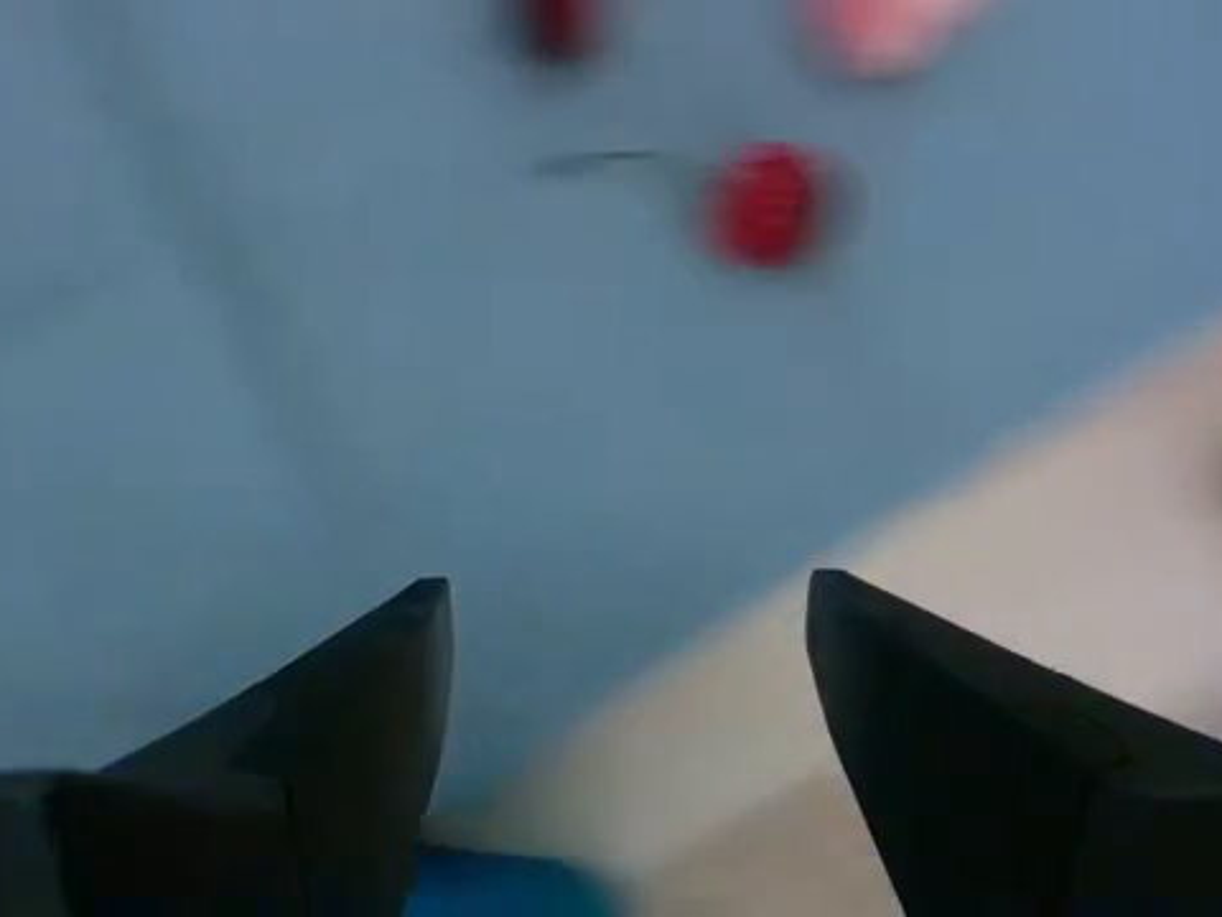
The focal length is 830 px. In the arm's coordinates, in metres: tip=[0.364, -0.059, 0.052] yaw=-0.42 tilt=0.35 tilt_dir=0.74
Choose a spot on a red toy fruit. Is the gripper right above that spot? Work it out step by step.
Red toy fruit: pixel (772, 182)
Where the gripper would land: (559, 554)
Gap right in the image: about 0.043 m
Gap up in the image: about 0.075 m
Image right, in the arm's axes = (cos(yaw), sin(yaw)) = (cos(-0.42), sin(-0.42)) = (0.913, -0.408)
Image up, in the arm's axes = (-sin(yaw), cos(yaw)) = (0.408, 0.913)
Move = gap right * image right + gap up * image up = 0.043 * (0.913, -0.408) + 0.075 * (0.408, 0.913) = (0.070, 0.051) m
New position = tip + move = (0.364, -0.059) + (0.070, 0.051) = (0.434, -0.008) m
Length of the move = sqrt(0.070^2 + 0.051^2) = 0.087 m
Lined up (within 0.02 m)? 0.087 >= 0.02, so no
